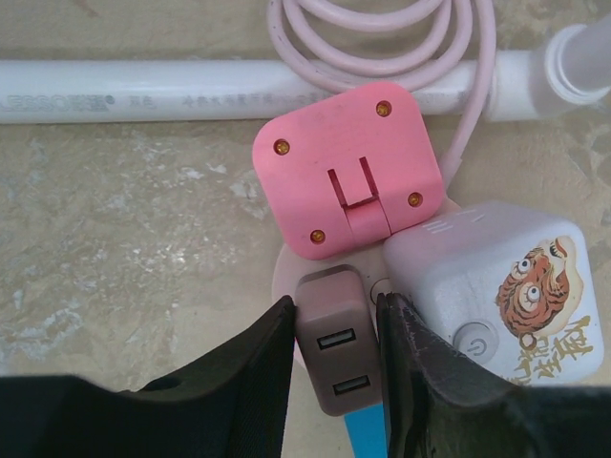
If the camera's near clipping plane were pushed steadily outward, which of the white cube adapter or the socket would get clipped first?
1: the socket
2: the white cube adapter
2
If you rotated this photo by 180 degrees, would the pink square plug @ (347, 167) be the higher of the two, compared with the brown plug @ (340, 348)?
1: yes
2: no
2
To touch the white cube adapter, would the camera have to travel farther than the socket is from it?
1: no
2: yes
1
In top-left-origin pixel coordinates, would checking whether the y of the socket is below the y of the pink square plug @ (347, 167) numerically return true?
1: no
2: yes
1
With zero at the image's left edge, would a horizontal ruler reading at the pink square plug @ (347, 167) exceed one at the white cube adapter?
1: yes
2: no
2
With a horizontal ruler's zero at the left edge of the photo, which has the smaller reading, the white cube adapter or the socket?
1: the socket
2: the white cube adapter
1
